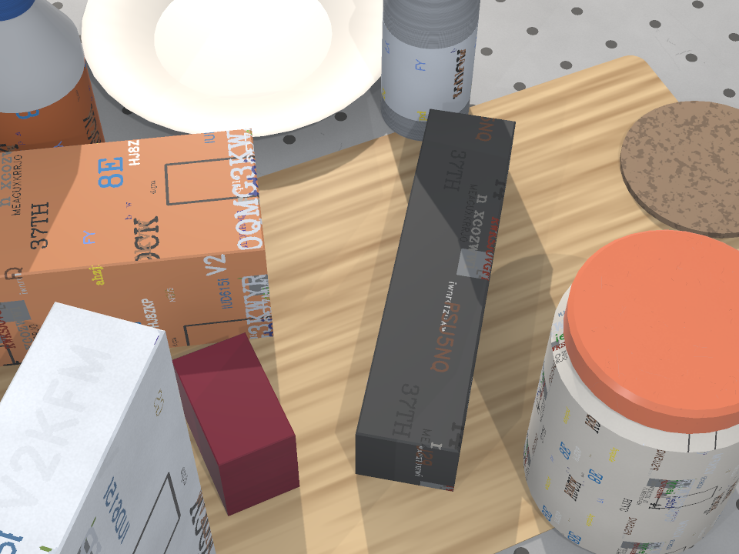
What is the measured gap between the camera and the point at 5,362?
0.565 metres

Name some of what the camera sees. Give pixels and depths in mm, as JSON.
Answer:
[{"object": "jar", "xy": [640, 396], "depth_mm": 422}, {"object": "box", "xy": [436, 304], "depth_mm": 545}]

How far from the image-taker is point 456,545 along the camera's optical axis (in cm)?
51.9

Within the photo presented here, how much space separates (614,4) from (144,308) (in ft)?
1.103

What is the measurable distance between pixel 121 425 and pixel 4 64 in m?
0.242

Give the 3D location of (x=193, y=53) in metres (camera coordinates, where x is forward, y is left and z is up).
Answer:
(0.681, 0.096, 0.122)

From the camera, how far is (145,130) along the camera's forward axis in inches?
25.73

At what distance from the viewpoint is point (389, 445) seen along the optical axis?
20.07 inches

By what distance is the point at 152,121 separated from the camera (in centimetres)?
63.7

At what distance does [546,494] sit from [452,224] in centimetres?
13.3

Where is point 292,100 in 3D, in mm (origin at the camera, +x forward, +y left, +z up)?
(653, 40, 92)

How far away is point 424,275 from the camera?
21.81 inches

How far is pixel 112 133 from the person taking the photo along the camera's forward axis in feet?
2.139

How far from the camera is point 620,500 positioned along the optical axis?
46.9 centimetres

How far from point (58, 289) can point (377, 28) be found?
249mm

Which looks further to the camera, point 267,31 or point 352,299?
point 267,31

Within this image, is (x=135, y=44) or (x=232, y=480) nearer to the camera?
(x=232, y=480)

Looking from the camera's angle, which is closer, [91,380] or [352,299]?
[91,380]
